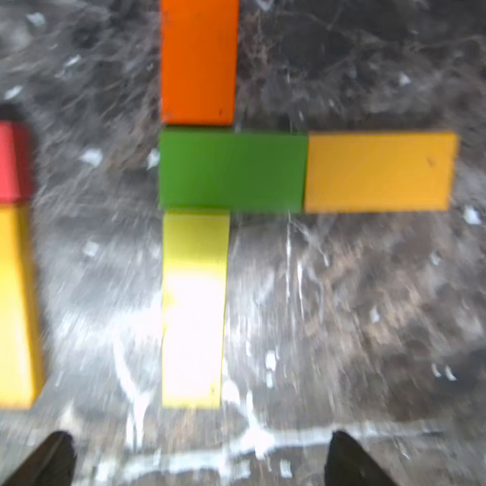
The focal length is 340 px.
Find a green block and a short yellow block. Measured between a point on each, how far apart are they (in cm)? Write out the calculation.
Green block: pixel (226, 170), depth ≈ 14.3 cm
Short yellow block: pixel (196, 232), depth ≈ 15.0 cm
Difference in the image plane ≈ 2.7 cm
Depth difference = 15.0 − 14.3 = 0.7 cm
Straight-line distance = √(difference in the image plane² + depth difference²) = √(2.7² + 0.7²) = 2.8 cm
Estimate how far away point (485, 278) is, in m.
0.168
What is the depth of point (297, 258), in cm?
16.7
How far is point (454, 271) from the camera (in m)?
0.168
